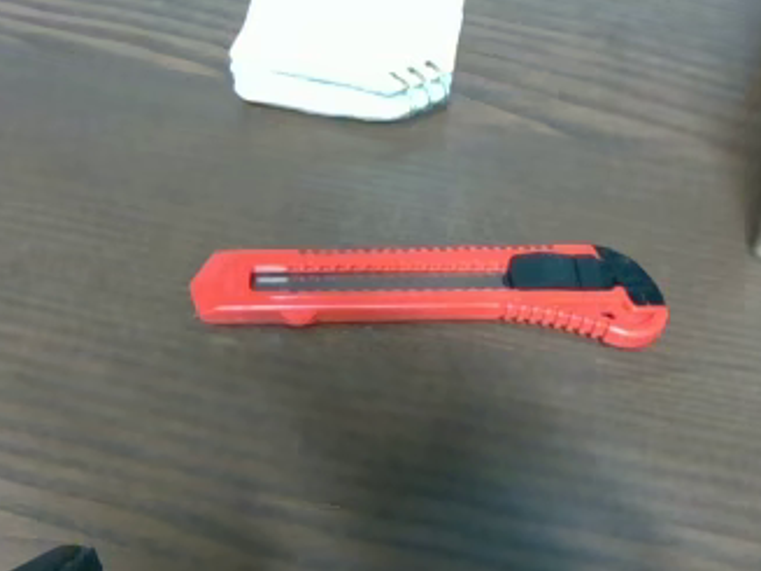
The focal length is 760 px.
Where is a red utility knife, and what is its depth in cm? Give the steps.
Position in the image: (578, 290)
Edge pixels: (201, 272), (661, 300)
Apparent size = sqrt((661 - 201)**2 + (300 - 272)**2) = 461 px
Actual size ~ 14.3 cm
Distance = focal length * actual size / apparent size = 760 * 14.3 / 461 = 23.6 cm
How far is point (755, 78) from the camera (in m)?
0.337
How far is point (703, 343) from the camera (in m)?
0.249
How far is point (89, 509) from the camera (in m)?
0.192
